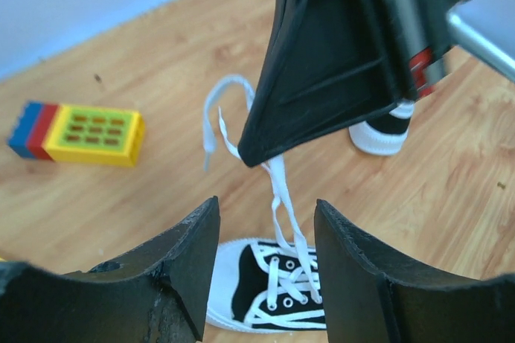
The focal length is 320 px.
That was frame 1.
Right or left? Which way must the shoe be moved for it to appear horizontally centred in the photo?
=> Left
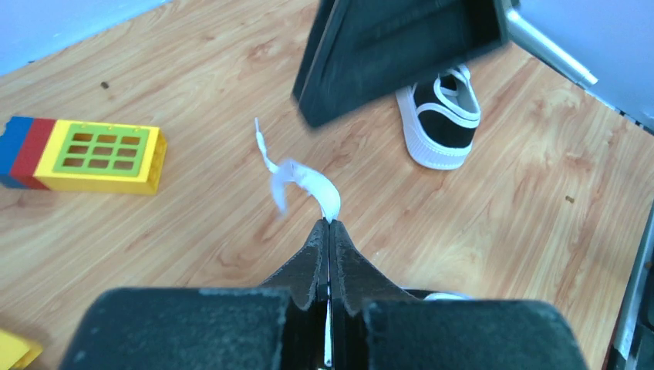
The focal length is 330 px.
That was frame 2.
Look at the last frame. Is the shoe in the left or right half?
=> Right
